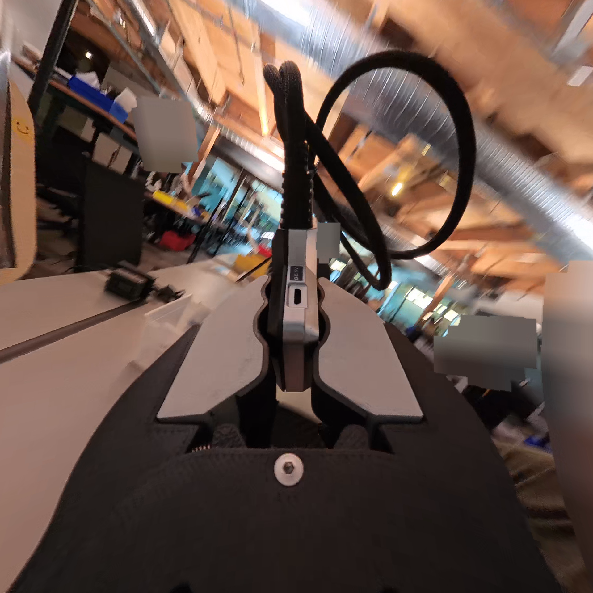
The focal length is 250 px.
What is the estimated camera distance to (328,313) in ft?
0.325

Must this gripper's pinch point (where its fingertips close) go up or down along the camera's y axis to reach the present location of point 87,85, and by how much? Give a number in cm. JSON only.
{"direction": "up", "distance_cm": 144.0}

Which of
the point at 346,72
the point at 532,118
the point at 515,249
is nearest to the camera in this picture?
the point at 346,72

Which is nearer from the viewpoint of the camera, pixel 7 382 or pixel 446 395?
pixel 446 395

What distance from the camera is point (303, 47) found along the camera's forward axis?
2.098 m

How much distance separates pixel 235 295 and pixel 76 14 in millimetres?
8076

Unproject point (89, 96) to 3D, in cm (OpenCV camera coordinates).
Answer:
(-145.4, -140.2, 174.6)

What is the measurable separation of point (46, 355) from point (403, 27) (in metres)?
3.621

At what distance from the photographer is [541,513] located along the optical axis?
1.008 ft

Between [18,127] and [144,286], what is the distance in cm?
47.1

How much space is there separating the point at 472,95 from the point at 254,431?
3.579 metres

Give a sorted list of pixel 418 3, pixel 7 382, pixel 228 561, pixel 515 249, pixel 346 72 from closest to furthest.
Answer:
pixel 228 561 → pixel 346 72 → pixel 7 382 → pixel 418 3 → pixel 515 249

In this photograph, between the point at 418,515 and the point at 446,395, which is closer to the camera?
the point at 418,515

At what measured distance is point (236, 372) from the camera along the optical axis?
0.075 m

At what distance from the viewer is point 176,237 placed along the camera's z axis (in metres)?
4.413

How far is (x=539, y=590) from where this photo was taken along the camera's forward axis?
39 millimetres

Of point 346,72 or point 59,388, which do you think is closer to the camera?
point 346,72

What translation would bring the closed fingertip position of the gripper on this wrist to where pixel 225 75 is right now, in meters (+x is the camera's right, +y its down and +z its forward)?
(-1.428, -4.419, 4.848)

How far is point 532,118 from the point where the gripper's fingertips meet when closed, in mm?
2935

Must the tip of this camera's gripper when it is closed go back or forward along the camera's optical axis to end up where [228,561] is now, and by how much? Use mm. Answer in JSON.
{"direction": "back", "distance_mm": 105}

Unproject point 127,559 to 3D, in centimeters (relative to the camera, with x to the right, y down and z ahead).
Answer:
(-2.7, 4.2, 4.0)

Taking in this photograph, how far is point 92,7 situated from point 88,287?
6075 millimetres

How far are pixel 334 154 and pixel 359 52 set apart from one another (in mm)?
2686

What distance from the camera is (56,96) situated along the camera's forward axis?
5.755 feet

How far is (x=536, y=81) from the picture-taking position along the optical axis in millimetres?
1751

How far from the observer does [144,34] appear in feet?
11.432

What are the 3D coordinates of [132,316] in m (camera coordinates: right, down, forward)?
(-0.399, 0.049, 0.604)
